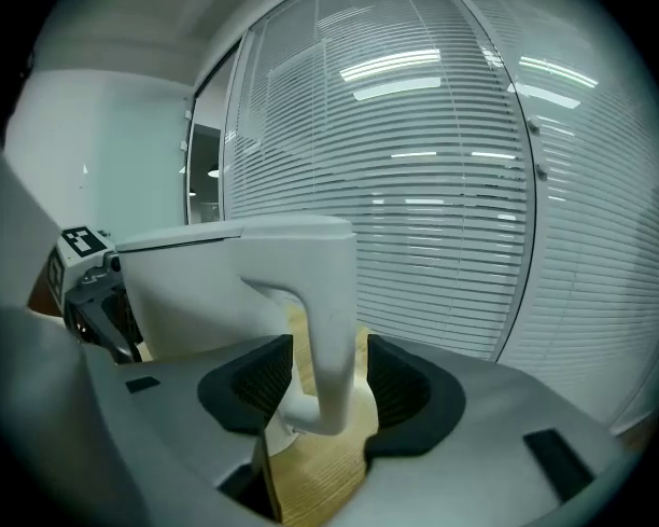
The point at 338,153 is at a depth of 360 mm.
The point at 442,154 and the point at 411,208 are 132 mm apart.
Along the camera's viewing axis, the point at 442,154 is 249 mm out.
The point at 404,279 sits 353 mm from the camera.
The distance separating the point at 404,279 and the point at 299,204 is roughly 347 mm.
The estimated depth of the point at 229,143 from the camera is 560 mm.
